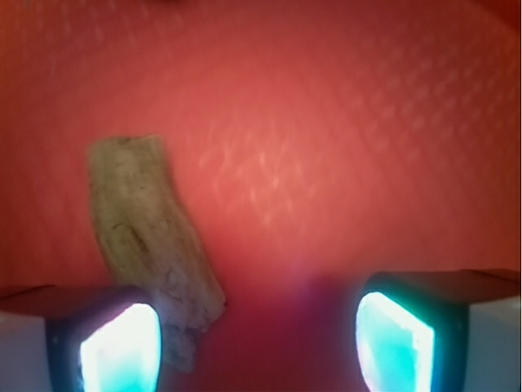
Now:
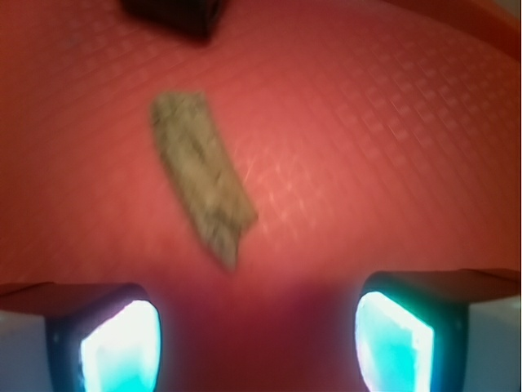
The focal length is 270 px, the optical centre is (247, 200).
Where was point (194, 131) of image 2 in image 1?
moved
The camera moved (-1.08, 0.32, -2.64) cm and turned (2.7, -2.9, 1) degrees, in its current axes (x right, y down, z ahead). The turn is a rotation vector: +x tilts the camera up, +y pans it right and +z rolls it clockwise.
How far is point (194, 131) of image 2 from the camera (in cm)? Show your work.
Same point in image 1: it moved, so can't triangulate
Depth ≈ 10.3 cm
